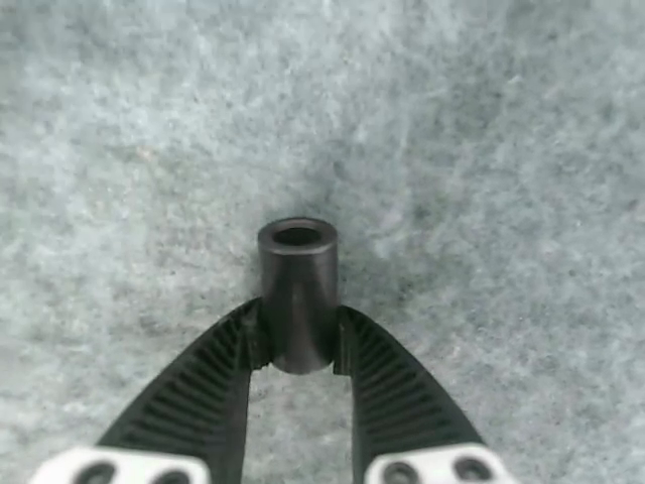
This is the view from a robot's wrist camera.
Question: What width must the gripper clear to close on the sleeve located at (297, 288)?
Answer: 18 millimetres

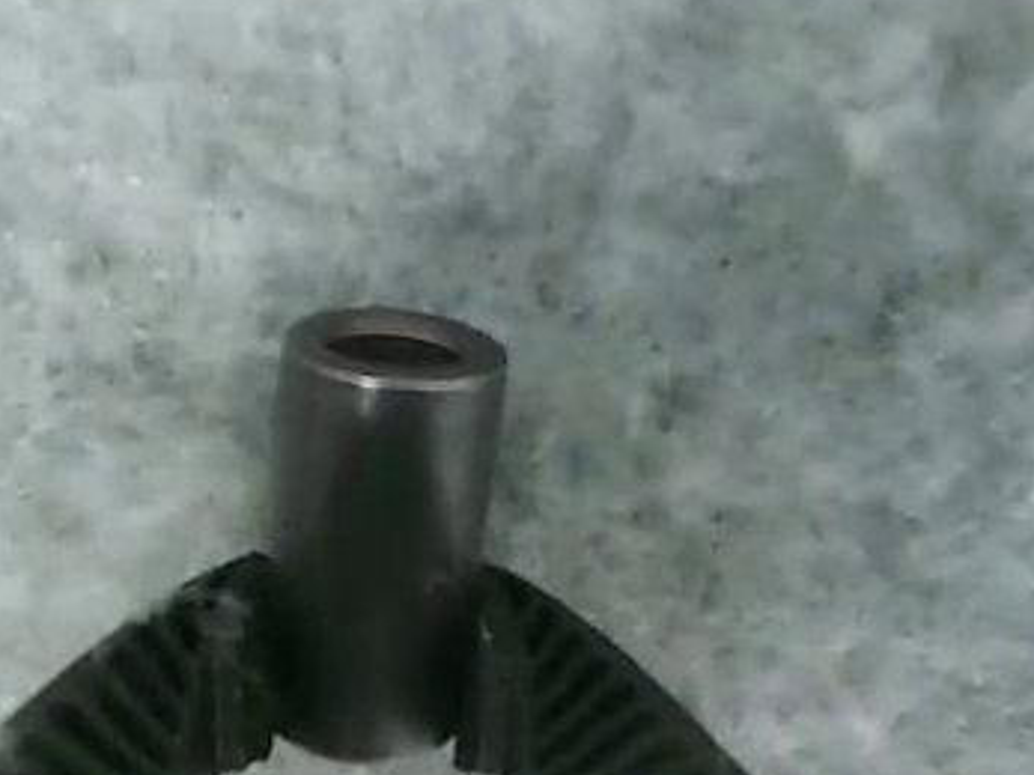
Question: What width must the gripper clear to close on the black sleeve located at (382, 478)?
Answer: 18 millimetres

